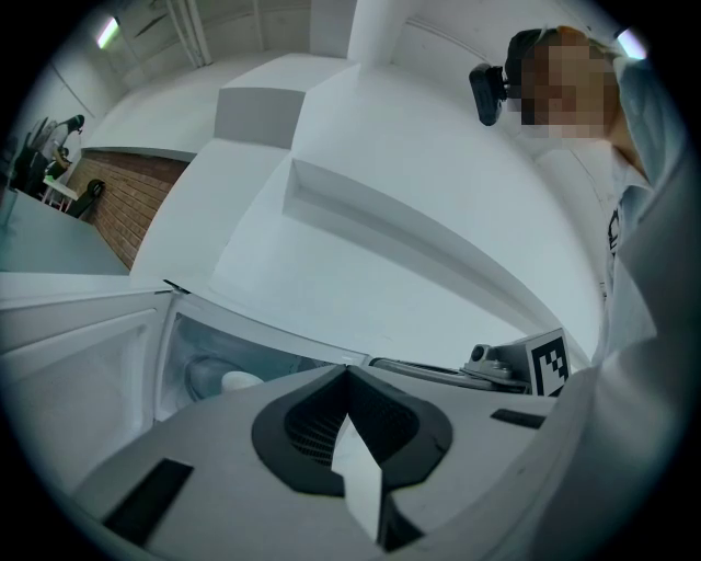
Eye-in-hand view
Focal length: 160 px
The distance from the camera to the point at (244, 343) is 42.1 cm.
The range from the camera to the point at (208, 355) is 32.3 cm.
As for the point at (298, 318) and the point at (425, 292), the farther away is the point at (425, 292).
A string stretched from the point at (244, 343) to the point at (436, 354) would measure 71.7 cm.
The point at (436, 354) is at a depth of 61.9 cm.
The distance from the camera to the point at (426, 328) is 62.8 cm.
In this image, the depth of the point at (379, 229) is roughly 65.4 cm.
